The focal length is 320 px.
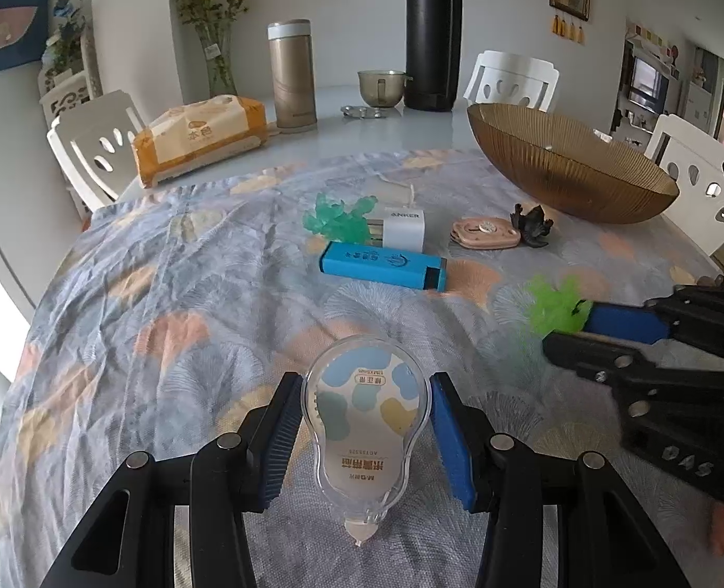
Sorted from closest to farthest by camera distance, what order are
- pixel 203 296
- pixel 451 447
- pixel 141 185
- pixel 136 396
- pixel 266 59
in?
1. pixel 451 447
2. pixel 136 396
3. pixel 203 296
4. pixel 141 185
5. pixel 266 59

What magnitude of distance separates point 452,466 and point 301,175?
317mm

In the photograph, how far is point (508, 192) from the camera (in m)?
0.301

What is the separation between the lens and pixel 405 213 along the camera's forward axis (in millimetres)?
217

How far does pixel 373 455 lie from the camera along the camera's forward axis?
0.099m

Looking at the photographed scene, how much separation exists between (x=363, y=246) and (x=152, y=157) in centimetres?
33.0

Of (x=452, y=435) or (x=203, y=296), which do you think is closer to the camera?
(x=452, y=435)

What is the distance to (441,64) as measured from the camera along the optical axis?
0.506 meters

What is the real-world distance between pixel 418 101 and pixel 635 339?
0.636 m

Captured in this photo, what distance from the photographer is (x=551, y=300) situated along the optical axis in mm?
153

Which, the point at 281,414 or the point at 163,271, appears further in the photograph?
the point at 163,271

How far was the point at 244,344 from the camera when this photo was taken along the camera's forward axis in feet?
0.548

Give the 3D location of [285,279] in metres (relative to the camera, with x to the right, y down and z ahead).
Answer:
(-0.050, -0.009, 0.206)

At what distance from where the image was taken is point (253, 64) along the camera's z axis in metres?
0.751

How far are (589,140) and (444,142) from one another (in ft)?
0.722

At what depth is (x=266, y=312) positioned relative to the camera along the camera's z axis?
185 mm

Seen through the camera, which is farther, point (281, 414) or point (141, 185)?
point (141, 185)

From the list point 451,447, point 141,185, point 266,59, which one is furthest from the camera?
point 266,59

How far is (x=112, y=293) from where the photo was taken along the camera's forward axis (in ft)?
0.653

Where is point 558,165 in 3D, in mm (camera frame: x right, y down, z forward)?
(156, -103, 206)

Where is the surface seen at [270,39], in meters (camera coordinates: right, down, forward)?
(-0.142, -0.394, 0.367)

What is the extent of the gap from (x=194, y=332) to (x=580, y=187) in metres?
0.302

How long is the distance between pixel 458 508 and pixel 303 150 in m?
0.417
